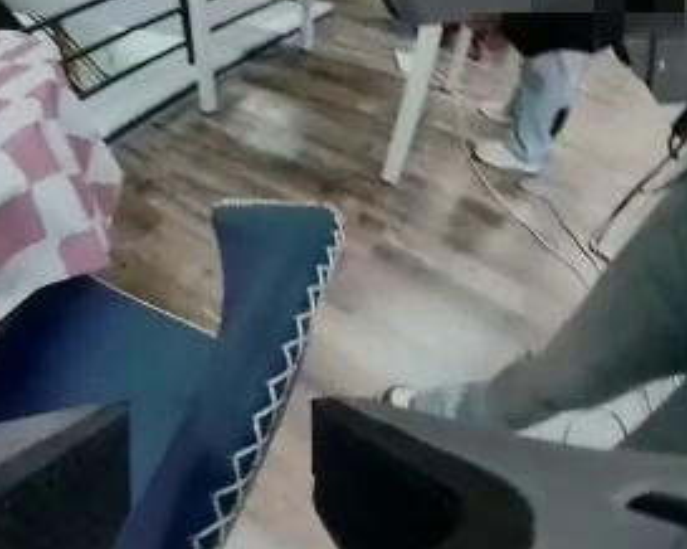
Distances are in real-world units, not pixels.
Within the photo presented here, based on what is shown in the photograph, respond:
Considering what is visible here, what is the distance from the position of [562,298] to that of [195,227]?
1.214 m

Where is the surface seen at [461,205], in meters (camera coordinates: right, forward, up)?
(0.438, 1.420, 0.244)

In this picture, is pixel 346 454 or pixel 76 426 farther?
pixel 346 454

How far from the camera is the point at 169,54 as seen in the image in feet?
5.014

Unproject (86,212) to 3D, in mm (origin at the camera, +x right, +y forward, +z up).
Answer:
(-292, 367, 67)

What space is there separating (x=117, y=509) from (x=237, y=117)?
5.683ft

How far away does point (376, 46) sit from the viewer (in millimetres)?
2232

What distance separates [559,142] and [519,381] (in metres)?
1.638

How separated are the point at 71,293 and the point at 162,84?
147.7 cm

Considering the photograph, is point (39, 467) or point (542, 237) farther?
point (542, 237)

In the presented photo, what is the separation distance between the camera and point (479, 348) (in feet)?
3.599

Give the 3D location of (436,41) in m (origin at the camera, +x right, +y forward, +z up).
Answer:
(0.301, 1.010, 0.652)

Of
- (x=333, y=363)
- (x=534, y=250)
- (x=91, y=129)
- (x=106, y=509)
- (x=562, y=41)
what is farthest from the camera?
(x=534, y=250)

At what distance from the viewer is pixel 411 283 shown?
3.885ft

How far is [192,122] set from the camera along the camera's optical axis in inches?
59.31

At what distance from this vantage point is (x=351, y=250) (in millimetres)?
1218

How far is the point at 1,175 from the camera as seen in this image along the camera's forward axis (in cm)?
24.5

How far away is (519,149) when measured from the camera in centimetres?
158.7

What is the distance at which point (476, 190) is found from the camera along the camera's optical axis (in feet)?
4.854

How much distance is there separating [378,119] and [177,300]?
1.223 metres

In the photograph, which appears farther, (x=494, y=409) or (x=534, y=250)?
(x=534, y=250)

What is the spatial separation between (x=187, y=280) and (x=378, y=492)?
3.533 feet

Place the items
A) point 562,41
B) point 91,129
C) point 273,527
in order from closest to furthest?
point 562,41, point 91,129, point 273,527
